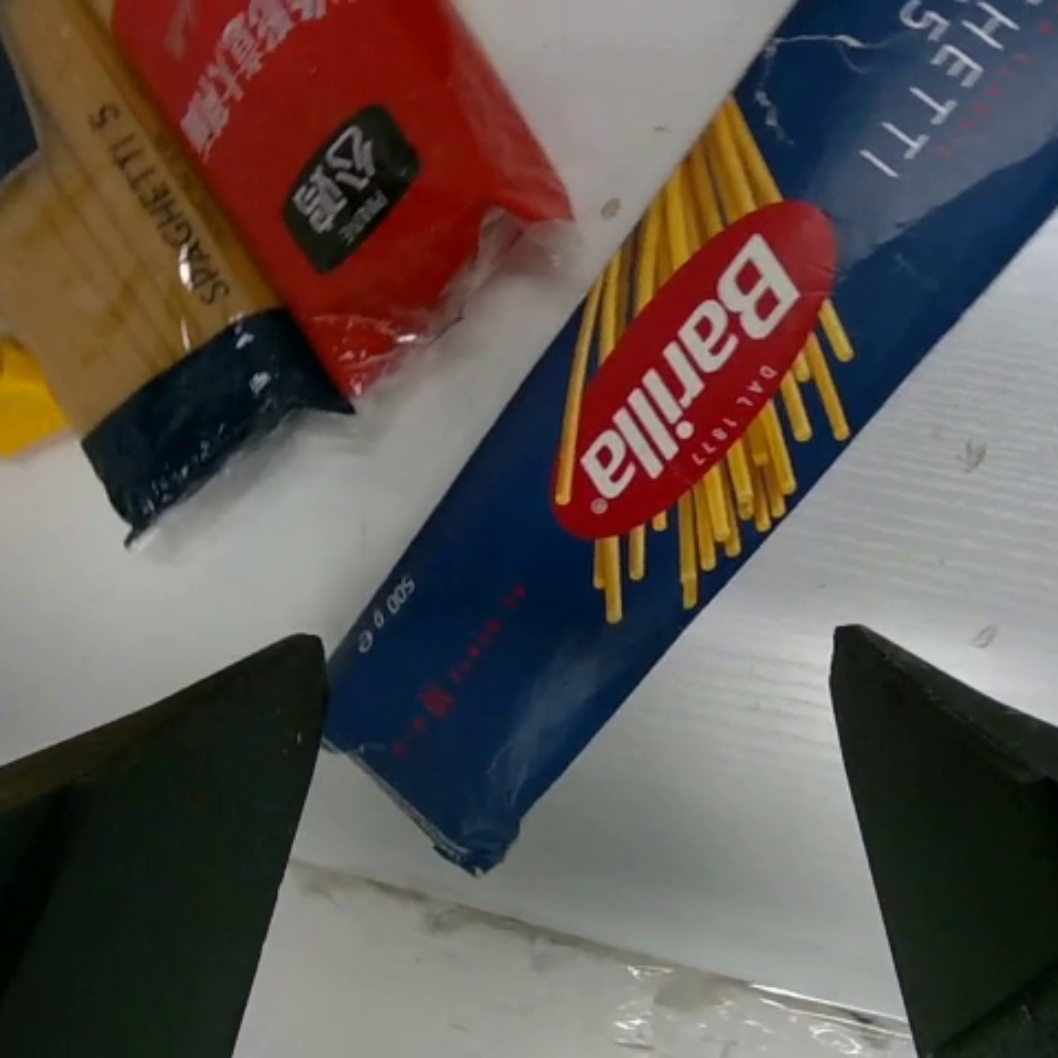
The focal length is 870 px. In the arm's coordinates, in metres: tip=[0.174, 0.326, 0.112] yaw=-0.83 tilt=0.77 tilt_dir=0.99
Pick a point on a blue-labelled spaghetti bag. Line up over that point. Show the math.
Blue-labelled spaghetti bag: pixel (865, 181)
Spot straight below the gripper: (633, 595)
Offset right in the picture ≈ 0.047 m
Offset up in the picture ≈ 0.084 m
Picture right, in the arm's axes = (cos(yaw), sin(yaw)) = (cos(-0.83), sin(-0.83)) = (0.675, -0.738)
Picture up, in the arm's axes = (-sin(yaw), cos(yaw)) = (0.738, 0.675)
Move = offset right × picture right + offset up × picture up = 0.047 × (0.675, -0.738) + 0.084 × (0.738, 0.675) = (0.094, 0.022) m
Goal = tip + move = (0.174, 0.326) + (0.094, 0.022) = (0.268, 0.348) m
Length of the move = √(0.094² + 0.022²) = 0.097 m
Already lined up (within 0.02 m)? 0.097 ≥ 0.02, so no
